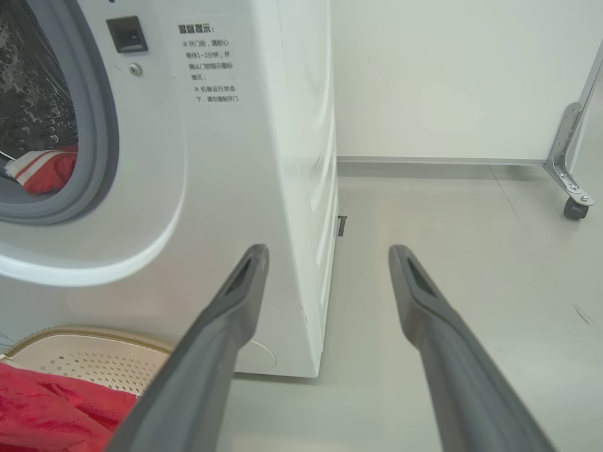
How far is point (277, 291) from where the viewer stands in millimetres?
307

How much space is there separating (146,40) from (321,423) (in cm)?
44.3

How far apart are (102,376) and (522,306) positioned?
665 millimetres

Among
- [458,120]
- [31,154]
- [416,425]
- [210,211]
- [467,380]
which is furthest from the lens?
[458,120]

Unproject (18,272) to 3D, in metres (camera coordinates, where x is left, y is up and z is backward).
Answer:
(0.326, -0.053, -0.358)

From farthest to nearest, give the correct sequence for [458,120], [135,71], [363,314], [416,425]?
[458,120]
[363,314]
[416,425]
[135,71]

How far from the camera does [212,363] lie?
2.54 inches

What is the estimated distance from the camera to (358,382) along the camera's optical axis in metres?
0.436

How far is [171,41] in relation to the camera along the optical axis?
174mm

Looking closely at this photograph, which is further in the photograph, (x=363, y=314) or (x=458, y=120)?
(x=458, y=120)

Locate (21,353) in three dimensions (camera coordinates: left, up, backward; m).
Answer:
(0.342, -0.156, -0.377)

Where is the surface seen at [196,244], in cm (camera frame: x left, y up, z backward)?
(9.3, -1.7, -27.9)

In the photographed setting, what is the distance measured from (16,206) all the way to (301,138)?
11.61 inches

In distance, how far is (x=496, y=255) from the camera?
0.605 m

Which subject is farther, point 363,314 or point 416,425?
point 363,314

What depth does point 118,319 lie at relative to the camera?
0.381 meters

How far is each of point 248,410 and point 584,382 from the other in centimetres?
47.0

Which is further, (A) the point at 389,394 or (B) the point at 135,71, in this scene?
(A) the point at 389,394

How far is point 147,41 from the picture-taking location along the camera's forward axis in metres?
0.190

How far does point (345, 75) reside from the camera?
0.702m

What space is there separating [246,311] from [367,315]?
47.7 centimetres

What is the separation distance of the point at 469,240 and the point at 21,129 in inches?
29.40

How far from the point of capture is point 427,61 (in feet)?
2.137
